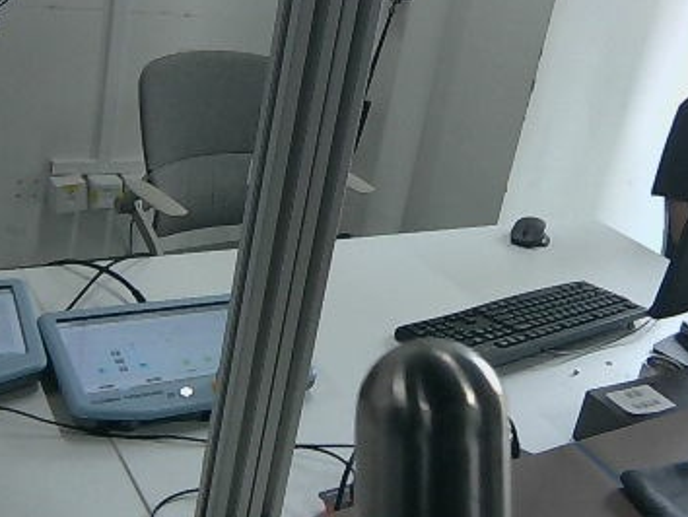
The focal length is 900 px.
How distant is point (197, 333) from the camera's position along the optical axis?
113.9cm

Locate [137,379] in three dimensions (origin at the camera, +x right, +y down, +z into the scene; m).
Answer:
(-0.227, 0.132, 1.015)

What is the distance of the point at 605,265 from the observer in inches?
64.49

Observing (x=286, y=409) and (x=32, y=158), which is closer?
(x=286, y=409)

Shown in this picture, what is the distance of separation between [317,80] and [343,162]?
0.060 meters

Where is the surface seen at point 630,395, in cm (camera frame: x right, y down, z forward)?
(34.9, 16.6, 110.8)

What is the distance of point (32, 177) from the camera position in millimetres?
2321

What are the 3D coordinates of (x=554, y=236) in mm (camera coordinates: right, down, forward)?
(411, -44, 1754)

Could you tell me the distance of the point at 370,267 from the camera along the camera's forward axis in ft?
4.805

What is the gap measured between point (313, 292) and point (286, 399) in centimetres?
8.7

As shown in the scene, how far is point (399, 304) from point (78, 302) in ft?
1.494

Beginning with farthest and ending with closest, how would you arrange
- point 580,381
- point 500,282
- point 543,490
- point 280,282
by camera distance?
point 500,282 → point 580,381 → point 543,490 → point 280,282

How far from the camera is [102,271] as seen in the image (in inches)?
50.98

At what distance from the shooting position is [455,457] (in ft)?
0.368

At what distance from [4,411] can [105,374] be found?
0.352 feet

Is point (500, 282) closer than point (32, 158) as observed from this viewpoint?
Yes

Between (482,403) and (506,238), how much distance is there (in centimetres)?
162.0

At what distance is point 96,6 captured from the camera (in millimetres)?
2228

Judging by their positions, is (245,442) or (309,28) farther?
(245,442)

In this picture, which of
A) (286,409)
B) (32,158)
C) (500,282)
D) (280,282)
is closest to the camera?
(280,282)

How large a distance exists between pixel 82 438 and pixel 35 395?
9.8 cm

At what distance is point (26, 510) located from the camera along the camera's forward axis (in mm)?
838

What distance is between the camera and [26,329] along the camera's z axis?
3.543 ft
